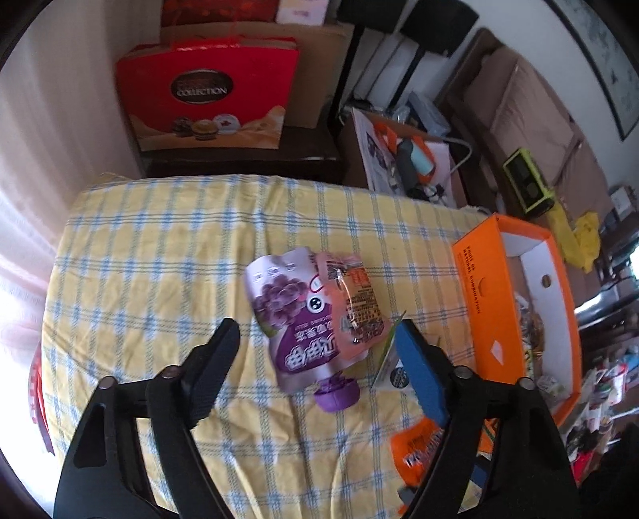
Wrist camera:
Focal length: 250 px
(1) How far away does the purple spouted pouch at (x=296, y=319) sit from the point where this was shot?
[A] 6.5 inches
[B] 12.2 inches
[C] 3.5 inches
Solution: A
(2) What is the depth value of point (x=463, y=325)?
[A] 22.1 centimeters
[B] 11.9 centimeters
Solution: A
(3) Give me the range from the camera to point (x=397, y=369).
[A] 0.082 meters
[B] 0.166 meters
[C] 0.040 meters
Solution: B
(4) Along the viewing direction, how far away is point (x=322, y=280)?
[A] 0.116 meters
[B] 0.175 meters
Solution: B
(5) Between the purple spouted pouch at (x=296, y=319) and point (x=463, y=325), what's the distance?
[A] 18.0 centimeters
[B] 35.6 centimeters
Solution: A
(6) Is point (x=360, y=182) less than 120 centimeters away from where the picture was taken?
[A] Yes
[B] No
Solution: A
